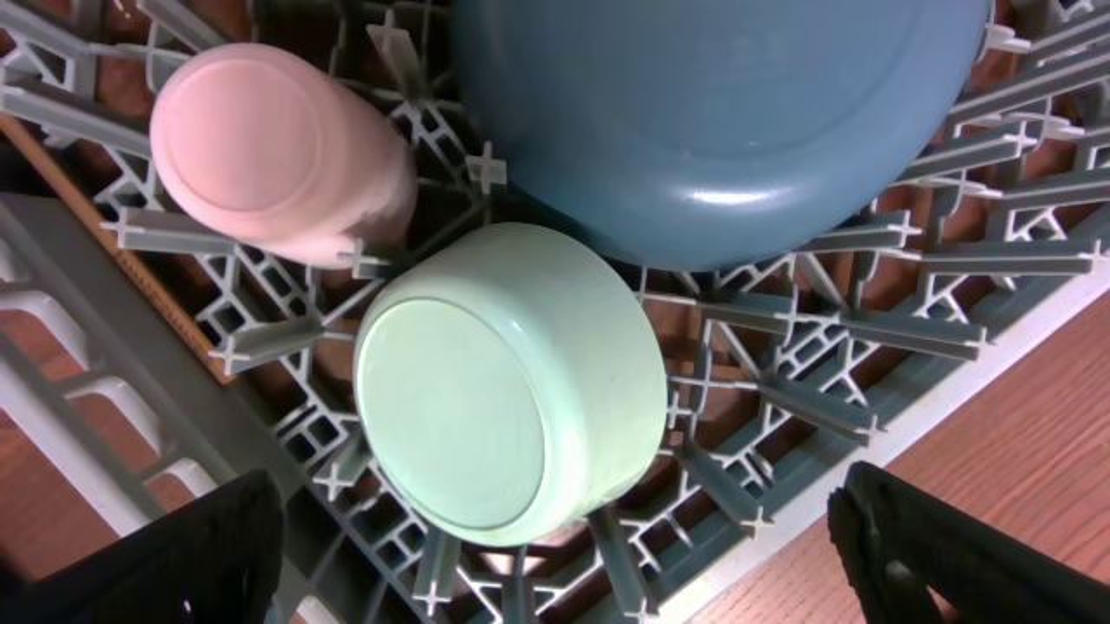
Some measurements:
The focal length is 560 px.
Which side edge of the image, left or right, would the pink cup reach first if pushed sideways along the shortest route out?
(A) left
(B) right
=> (A) left
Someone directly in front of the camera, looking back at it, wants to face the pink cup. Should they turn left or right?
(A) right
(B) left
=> (A) right
